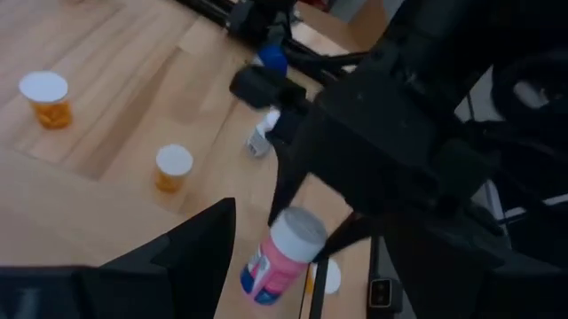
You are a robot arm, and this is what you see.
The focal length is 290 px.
If paint floods the photo upward from the bottom, does the pink bottle at 293,245 stay clear of it longer than the white bottle at 259,145? Answer in JSON.
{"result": "no"}
Would the pink bottle at 293,245 have a bigger row number than the white bottle at 259,145 in an image array where row 0 is the top? Answer in JSON.
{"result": "yes"}
